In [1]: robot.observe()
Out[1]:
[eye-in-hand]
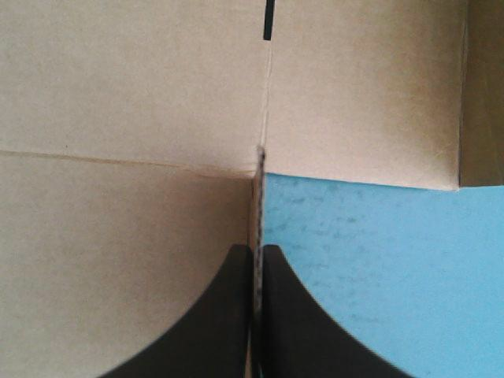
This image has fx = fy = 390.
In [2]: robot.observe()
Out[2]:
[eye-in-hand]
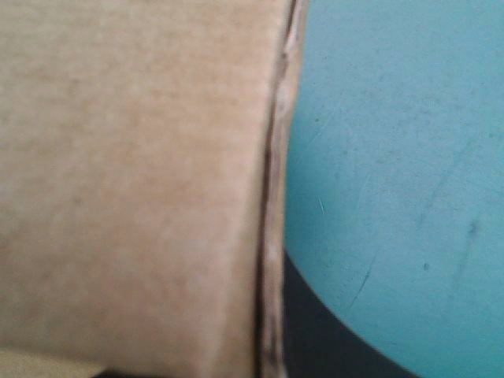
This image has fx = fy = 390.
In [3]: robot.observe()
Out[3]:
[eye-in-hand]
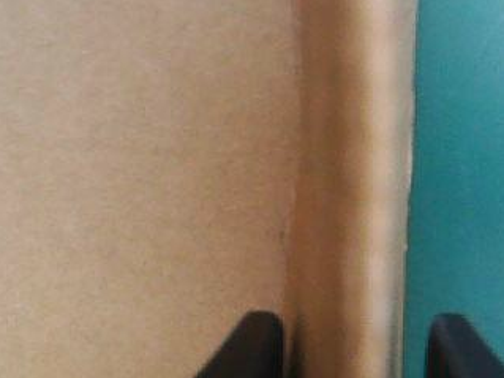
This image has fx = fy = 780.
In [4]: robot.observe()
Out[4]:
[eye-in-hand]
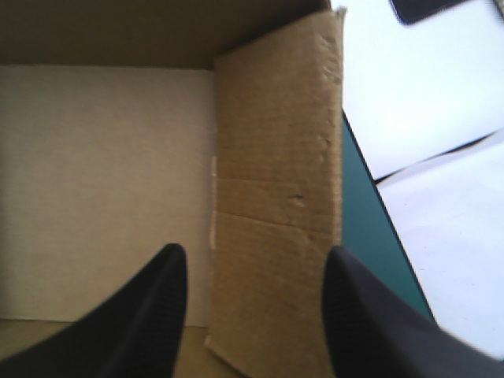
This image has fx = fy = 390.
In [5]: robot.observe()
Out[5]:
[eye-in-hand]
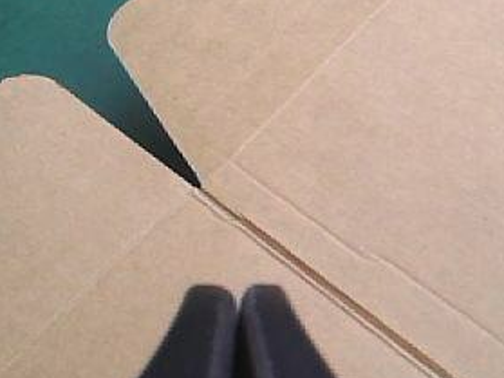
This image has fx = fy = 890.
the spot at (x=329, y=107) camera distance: 34.2 cm
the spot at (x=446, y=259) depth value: 30.5 cm
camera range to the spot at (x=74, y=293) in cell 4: 28.2 cm
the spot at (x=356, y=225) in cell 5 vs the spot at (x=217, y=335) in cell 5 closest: the spot at (x=217, y=335) in cell 5
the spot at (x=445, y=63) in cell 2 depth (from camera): 24.1 cm
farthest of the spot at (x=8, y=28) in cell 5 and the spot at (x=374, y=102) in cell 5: the spot at (x=8, y=28) in cell 5
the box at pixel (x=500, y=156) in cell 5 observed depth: 32.4 cm
